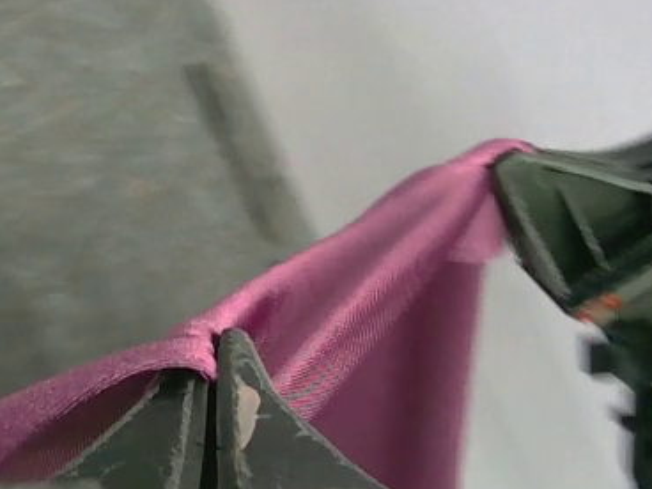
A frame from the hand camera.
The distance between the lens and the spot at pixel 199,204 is 0.749 m.
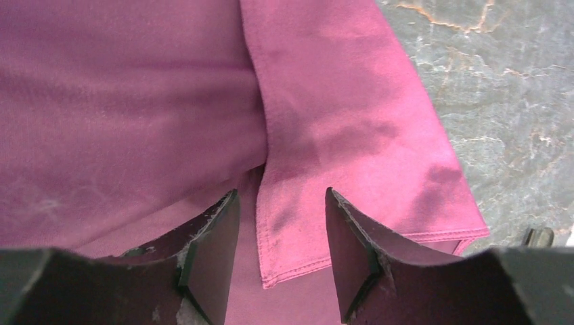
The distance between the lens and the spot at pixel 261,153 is 0.158 m.
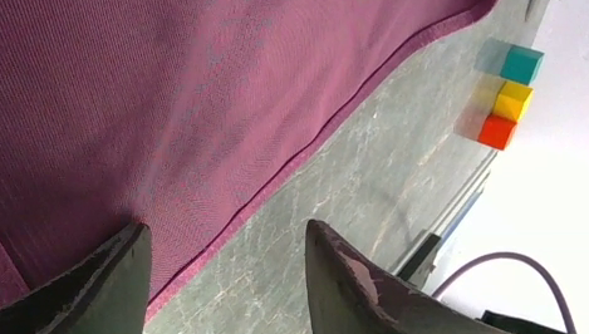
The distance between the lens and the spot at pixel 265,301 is 0.250 m.
